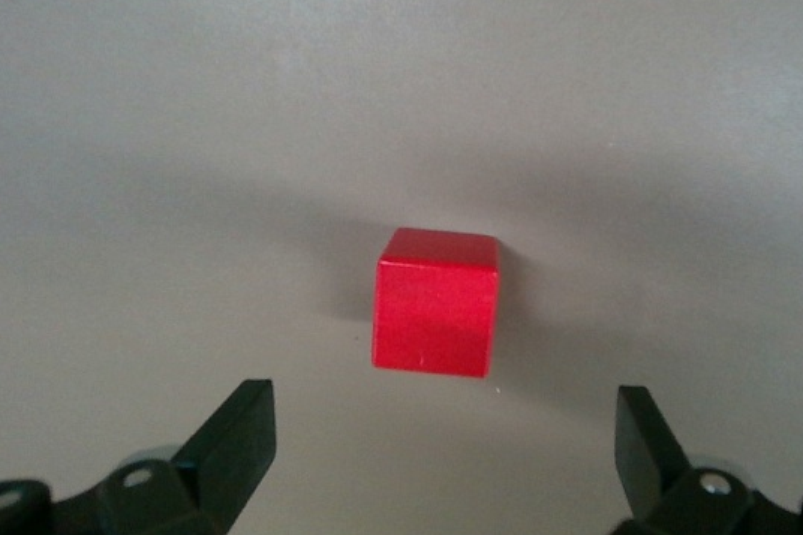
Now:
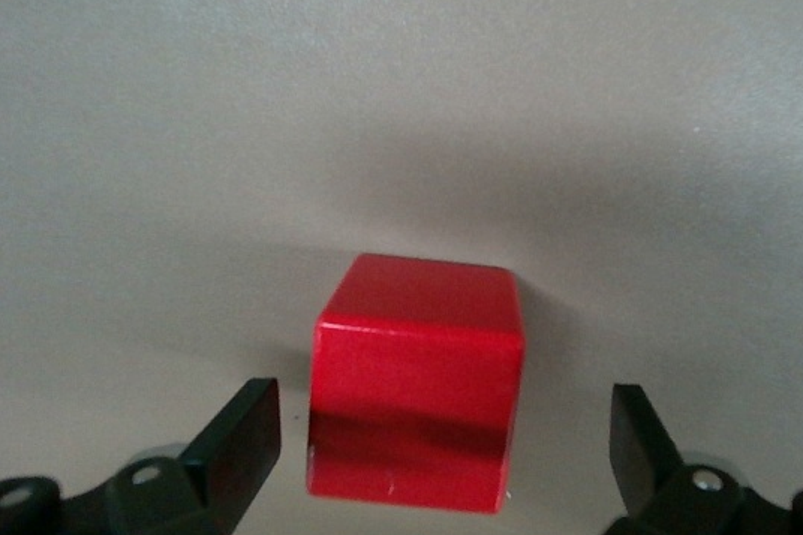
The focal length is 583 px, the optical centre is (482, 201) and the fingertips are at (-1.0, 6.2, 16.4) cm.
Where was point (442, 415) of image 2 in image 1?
[451, 316]
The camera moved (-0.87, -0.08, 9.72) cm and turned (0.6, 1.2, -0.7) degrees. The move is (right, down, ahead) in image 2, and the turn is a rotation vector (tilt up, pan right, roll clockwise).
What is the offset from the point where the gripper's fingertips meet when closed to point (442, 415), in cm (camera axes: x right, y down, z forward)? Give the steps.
Match in image 1: (451, 316)
Lens distortion: small
With the camera's turn undone = (451, 316) rotated by (-0.6, -1.2, 0.7) degrees = (437, 322)
Parallax in y = 322 - 415 = -93 px
Pixels from centre = 322 - 201 = 121 px
Depth = (focal length * move down - pixels from centre * move ahead) / parallax = (583 * (-0.08) - 121 * 9.72) / (-93) = (-46.64 - 1176.12) / (-93) = -1222.76 / (-93) = 13.1 cm
Right of the camera = (x - centre x) * depth / focal length = (442 - 482) * 13.1 / 583 = -0.9 cm
Down from the camera = (y - centre y) * depth / focal length = (415 - 201) * 13.1 / 583 = 4.8 cm
Offset = (right, down, depth) - fingertips = (-0.9, 4.8, 13.1) - (-1.0, 6.2, 16.4) = (0.1, -1.4, -3.3) cm
Would closing now pinch that exact spot? maybe
